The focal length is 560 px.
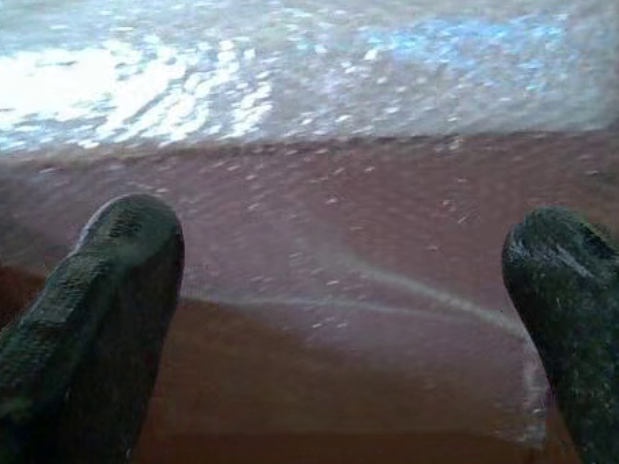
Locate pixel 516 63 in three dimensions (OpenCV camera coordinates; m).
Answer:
(0.110, -0.089, 0.286)

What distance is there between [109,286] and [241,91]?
25.1 cm

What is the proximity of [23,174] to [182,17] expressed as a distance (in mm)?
153

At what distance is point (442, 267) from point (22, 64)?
0.977 ft

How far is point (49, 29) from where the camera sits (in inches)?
13.04

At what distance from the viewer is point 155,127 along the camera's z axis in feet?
1.05

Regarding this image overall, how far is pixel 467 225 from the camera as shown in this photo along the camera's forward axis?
35.3 centimetres

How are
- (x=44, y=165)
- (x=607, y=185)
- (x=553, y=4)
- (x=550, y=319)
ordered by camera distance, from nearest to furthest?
(x=550, y=319) < (x=553, y=4) < (x=607, y=185) < (x=44, y=165)

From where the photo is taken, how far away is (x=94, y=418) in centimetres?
6.6

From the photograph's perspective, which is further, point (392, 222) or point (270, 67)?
point (392, 222)

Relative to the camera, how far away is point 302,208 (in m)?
0.36

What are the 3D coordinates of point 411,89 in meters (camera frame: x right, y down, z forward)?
(0.056, -0.078, 0.295)

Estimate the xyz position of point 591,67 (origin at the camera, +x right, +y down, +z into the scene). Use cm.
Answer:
(14.8, -8.7, 28.4)

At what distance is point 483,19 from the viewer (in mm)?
285

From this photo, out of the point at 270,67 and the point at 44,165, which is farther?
the point at 44,165

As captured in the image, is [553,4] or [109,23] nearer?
[553,4]

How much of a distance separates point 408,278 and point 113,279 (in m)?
0.35

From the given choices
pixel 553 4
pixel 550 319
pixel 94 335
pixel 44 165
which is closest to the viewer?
pixel 94 335

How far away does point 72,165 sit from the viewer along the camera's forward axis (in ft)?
1.15

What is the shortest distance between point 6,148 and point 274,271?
0.20 metres

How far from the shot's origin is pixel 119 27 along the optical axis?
31.7cm

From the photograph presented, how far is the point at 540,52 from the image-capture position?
0.930 ft
